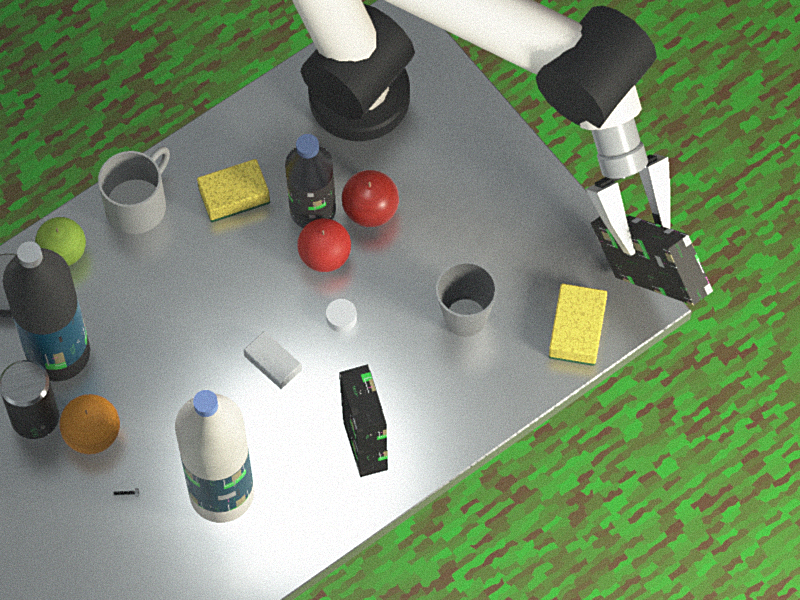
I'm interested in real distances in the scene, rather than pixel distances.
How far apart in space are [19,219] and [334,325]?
48.71 inches

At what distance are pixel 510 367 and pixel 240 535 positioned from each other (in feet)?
1.421

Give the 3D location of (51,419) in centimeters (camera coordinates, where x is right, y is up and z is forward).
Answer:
(-46.4, -15.9, 383.7)

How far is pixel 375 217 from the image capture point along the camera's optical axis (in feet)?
12.941

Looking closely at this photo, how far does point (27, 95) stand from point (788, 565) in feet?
5.145

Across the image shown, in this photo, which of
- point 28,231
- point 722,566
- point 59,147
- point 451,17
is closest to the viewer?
point 451,17

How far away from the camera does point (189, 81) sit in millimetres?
5108

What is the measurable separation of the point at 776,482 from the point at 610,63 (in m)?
1.288

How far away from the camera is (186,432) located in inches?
141.50

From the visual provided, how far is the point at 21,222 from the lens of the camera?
4.994 metres

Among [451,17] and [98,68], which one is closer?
[451,17]

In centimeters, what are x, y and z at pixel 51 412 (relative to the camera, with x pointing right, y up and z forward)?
(-46.2, -14.9, 382.3)

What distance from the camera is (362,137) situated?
403.7 centimetres

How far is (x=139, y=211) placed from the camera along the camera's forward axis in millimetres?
3936

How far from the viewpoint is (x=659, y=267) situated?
380.3 centimetres

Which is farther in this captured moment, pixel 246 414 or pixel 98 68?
pixel 98 68

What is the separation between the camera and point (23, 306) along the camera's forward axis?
12.108 feet
